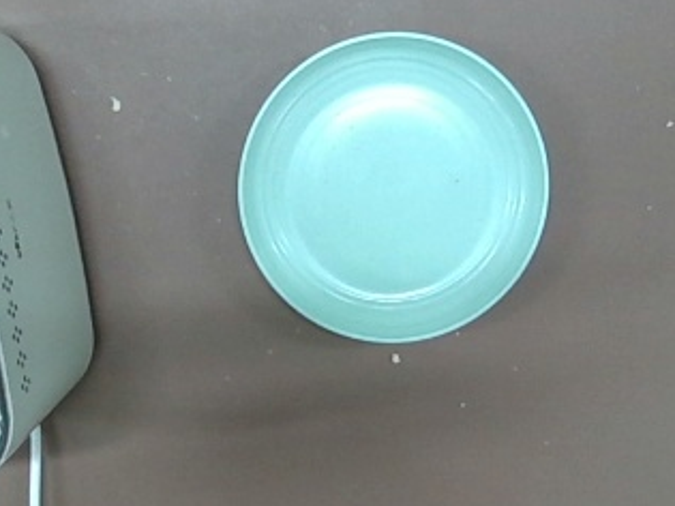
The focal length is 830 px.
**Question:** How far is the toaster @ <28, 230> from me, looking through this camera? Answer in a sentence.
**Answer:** The toaster @ <28, 230> appears at a camera distance of 0.45 meters.

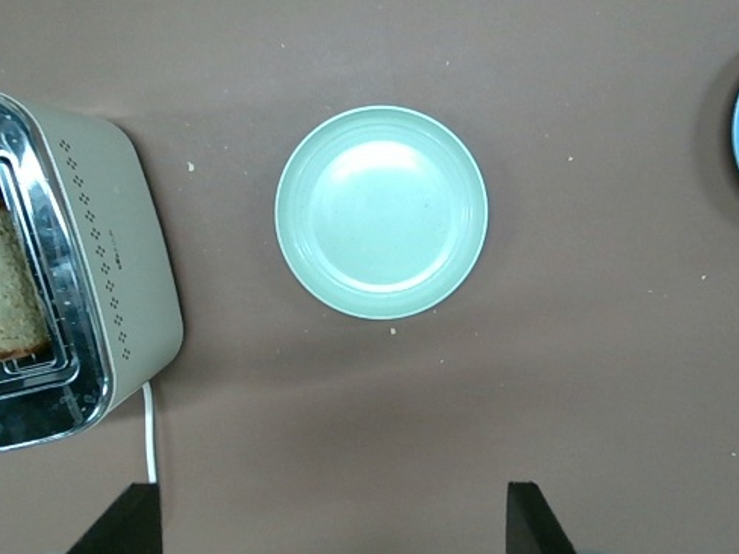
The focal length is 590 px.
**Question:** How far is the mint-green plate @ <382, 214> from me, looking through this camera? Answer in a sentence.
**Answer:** The mint-green plate @ <382, 214> appears at a camera distance of 0.56 meters.

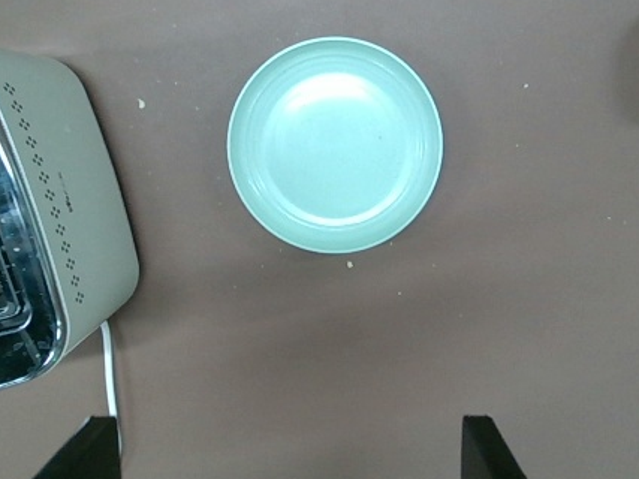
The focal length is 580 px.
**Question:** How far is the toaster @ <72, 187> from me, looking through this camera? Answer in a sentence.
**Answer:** The toaster @ <72, 187> appears at a camera distance of 0.46 meters.

